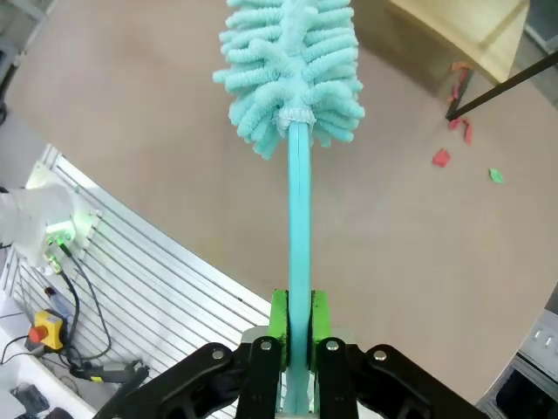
camera depth of point (x=458, y=120): 43.6 cm
the duster seen at (x=292, y=71) range from camera: 12.5 cm
the duster seen at (x=292, y=71) → point (x=114, y=127) length: 44.9 cm
far object point (x=483, y=42) vs point (x=114, y=127): point (x=114, y=127)
point (x=311, y=112) vs point (x=499, y=349) nearer: point (x=311, y=112)
point (x=155, y=127) depth (from camera): 46.2 cm
point (x=429, y=361) distance to camera: 46.3 cm
